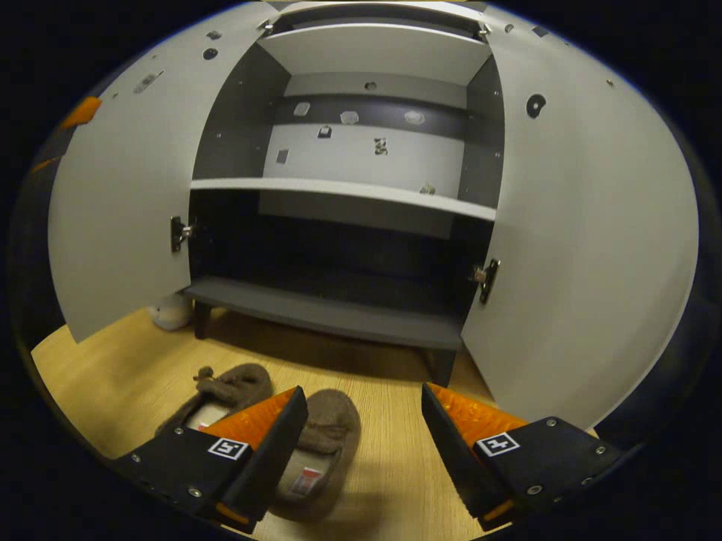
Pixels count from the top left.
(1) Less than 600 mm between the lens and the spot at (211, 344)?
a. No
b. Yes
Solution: b
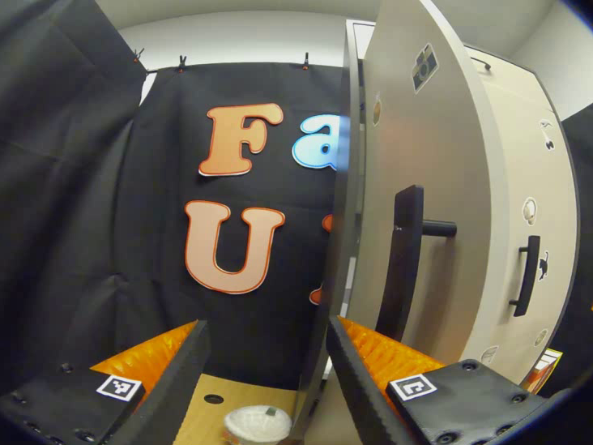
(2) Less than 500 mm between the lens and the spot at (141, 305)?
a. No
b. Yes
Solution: a
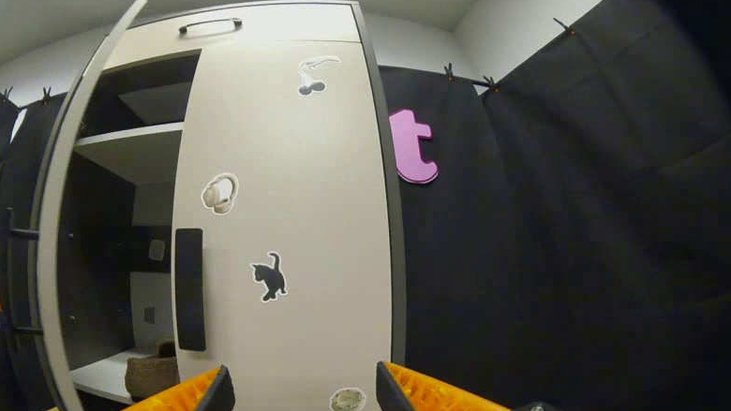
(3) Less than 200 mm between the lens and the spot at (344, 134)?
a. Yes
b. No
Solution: b
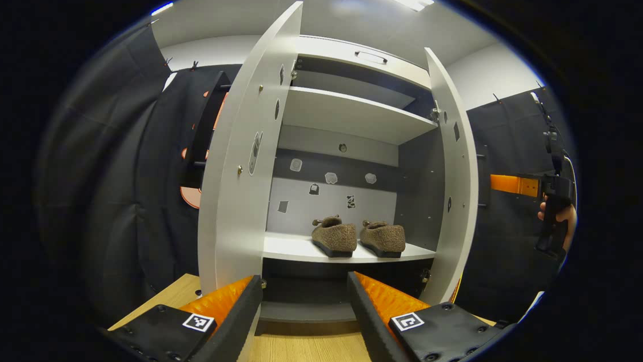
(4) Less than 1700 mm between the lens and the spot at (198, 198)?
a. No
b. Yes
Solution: b
